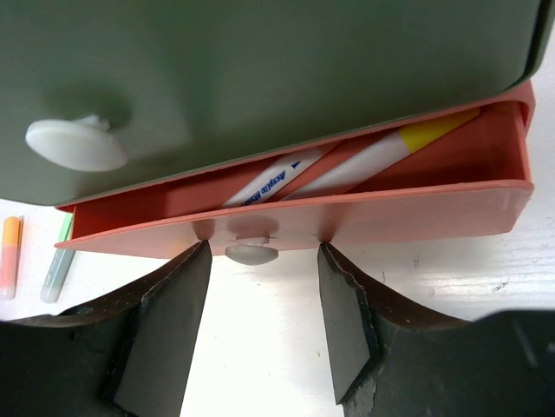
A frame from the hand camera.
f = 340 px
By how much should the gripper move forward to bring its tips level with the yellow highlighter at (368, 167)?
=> ~1.6 cm.
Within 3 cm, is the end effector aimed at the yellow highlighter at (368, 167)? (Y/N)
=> N.
